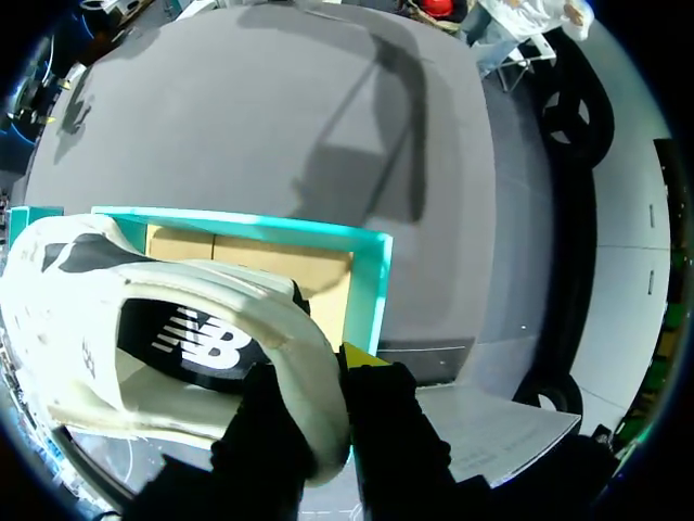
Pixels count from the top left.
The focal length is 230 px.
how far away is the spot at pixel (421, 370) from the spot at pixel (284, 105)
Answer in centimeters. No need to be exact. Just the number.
53

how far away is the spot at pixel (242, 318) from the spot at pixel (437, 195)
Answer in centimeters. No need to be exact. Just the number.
37

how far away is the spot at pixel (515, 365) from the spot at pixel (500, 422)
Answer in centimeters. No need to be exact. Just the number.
188

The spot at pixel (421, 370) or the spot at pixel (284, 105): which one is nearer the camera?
spot at pixel (284, 105)

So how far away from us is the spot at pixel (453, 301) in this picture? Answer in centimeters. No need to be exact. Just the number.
37

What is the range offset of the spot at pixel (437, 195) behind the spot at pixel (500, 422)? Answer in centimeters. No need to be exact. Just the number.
20

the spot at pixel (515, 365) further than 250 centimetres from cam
Nope.

